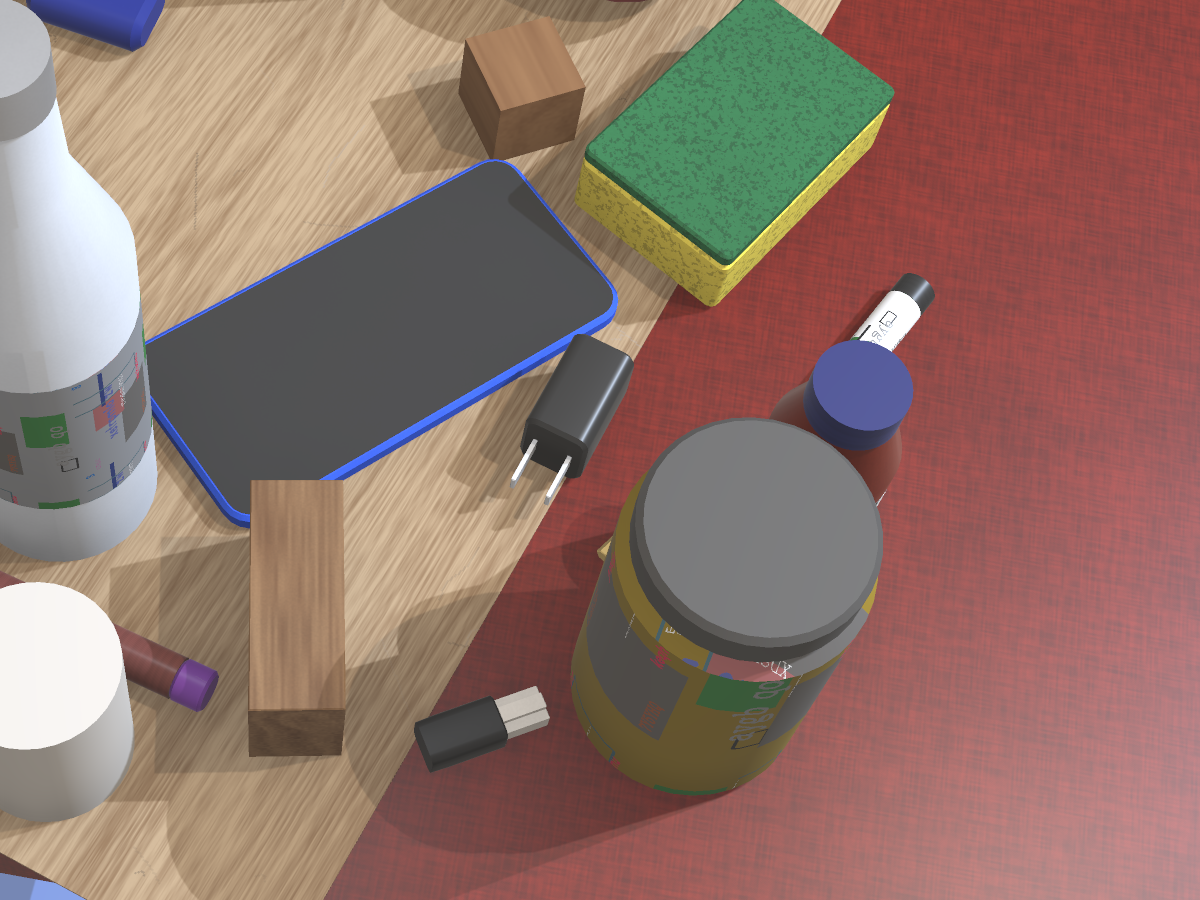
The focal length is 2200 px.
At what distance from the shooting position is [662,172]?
2.503ft

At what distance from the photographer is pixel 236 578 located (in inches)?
28.00

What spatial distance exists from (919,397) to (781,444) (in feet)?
0.573

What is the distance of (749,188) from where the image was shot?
2.509 feet

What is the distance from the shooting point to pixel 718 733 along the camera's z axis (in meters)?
0.642

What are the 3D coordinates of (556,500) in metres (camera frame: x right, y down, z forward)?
(-0.015, 0.017, 0.741)

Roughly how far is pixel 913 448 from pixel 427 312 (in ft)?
0.577

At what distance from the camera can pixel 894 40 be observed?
0.849 metres

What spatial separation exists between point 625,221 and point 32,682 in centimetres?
27.5

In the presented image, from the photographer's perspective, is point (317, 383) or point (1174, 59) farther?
point (1174, 59)

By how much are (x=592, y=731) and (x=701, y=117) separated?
0.741ft

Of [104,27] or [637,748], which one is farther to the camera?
[104,27]

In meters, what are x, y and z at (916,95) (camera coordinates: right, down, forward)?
(0.121, -0.135, 0.839)

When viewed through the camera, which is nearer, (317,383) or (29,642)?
(29,642)

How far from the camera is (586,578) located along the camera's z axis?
2.392 ft

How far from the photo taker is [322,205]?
2.556ft

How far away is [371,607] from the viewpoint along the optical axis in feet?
2.339
